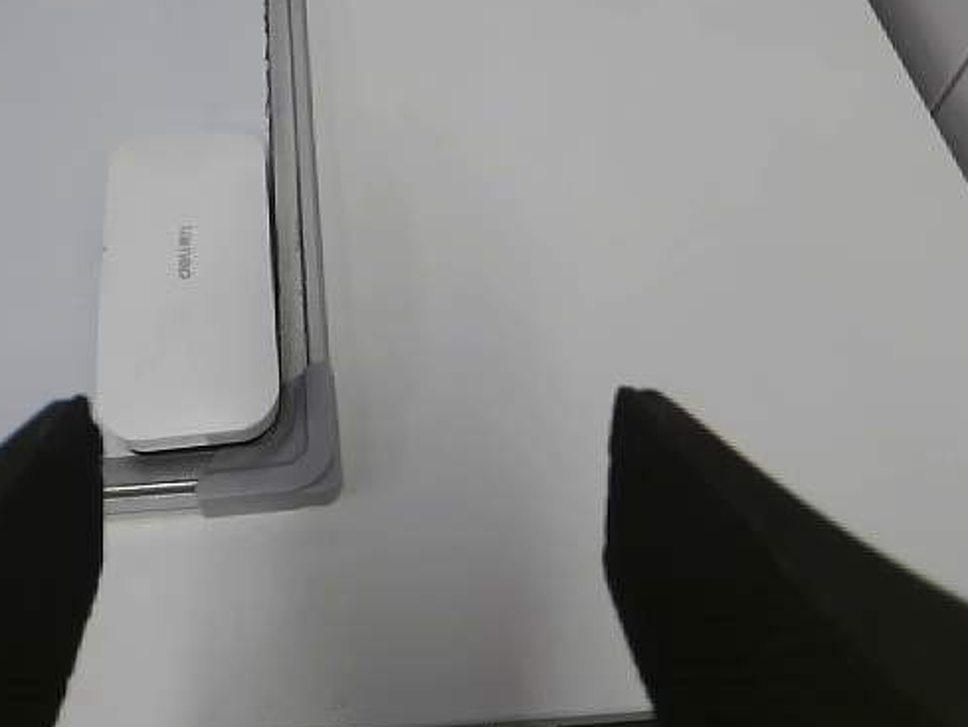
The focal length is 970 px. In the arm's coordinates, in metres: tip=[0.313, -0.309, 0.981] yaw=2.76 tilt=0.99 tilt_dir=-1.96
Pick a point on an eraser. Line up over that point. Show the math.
Eraser: at (189, 292)
Where the gripper would land: (330, 703)
Offset right in the image ≈ -0.049 m
Offset up in the image ≈ 0.127 m
Image right, in the arm's axes = (cos(yaw), sin(yaw)) = (cos(2.76), sin(2.76)) = (-0.928, 0.372)
Image up, in the arm's axes = (-sin(yaw), cos(yaw)) = (-0.372, -0.928)
Move = offset right × image right + offset up × image up = -0.049 × (-0.928, 0.372) + 0.127 × (-0.372, -0.928) = (-0.002, -0.136) m
Goal = tip + move = (0.313, -0.309) + (-0.002, -0.136) = (0.311, -0.445) m
Distance to move = √((-0.002)² + (-0.136)²) = 0.136 m
Already lined up (within 0.02 m)? 0.136 ≥ 0.02, so no
